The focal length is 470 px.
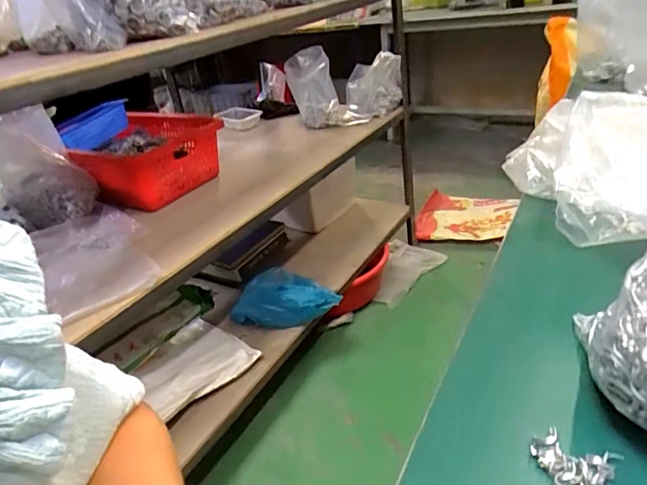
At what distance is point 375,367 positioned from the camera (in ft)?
4.58

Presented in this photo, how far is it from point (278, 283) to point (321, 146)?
18.54 inches

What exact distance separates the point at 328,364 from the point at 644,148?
40.59 inches

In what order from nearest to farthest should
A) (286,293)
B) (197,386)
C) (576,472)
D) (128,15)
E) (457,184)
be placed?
(576,472), (128,15), (197,386), (286,293), (457,184)

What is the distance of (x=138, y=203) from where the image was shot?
115.0 cm

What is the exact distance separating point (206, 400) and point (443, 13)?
183.0cm

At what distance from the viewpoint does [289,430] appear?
4.055ft

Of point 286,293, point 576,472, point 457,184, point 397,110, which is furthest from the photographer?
point 457,184

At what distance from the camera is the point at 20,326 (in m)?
0.20

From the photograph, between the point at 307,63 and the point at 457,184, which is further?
the point at 457,184

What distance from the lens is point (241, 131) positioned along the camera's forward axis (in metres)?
1.61

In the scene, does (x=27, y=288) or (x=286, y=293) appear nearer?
(x=27, y=288)

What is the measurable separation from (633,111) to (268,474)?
1051 millimetres

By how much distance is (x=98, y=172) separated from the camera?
1.13 m

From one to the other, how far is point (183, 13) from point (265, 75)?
1077mm

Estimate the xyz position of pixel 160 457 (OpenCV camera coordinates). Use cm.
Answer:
(-10.2, 13.4, 29.4)

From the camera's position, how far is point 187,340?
1258 mm

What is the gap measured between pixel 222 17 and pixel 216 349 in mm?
774

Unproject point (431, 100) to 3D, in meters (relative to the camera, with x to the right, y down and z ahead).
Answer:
(0.638, -0.836, 2.785)

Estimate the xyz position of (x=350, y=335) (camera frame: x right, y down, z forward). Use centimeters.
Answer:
(8.6, 29.4, 148.8)

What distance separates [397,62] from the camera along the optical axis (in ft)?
4.36

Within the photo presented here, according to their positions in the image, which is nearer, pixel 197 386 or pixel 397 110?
pixel 197 386

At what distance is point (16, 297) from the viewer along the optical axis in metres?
0.21
